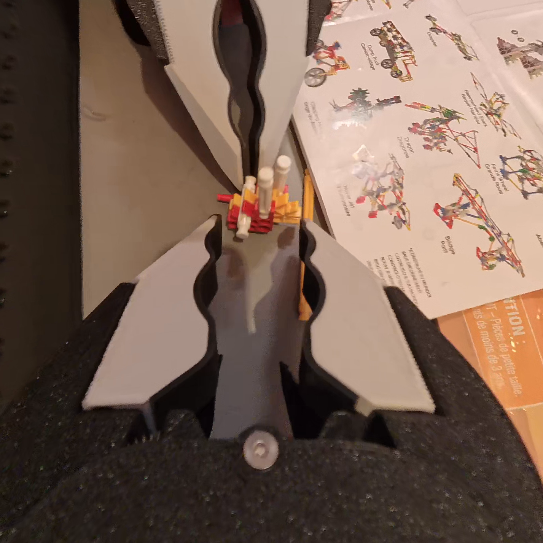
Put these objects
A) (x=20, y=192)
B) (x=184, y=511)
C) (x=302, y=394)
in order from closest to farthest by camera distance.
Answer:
(x=184, y=511), (x=302, y=394), (x=20, y=192)

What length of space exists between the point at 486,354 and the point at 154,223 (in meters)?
0.18

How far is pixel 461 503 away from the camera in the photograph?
48mm

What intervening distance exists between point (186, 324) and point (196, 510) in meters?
0.04

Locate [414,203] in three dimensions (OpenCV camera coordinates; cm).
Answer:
(7.6, -3.7, 16.4)

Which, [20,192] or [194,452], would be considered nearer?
[194,452]

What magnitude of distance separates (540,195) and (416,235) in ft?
0.25

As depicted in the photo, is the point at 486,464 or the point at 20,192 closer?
the point at 486,464

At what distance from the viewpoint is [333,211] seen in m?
0.16

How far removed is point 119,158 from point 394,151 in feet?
0.52

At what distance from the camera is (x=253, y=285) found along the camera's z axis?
0.543 feet

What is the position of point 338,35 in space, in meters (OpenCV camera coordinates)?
(0.042, -0.149, 0.186)

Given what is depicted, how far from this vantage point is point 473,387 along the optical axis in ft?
0.22

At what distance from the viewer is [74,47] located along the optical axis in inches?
7.11

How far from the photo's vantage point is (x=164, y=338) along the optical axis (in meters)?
0.07

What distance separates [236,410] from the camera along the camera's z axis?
0.15m

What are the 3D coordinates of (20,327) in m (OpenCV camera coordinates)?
(-0.113, 0.025, 0.136)

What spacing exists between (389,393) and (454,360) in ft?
0.07

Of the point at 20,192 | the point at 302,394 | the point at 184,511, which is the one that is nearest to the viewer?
the point at 184,511

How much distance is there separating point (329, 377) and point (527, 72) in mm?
252

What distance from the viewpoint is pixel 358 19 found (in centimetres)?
19.1

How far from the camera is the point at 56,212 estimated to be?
0.501ft
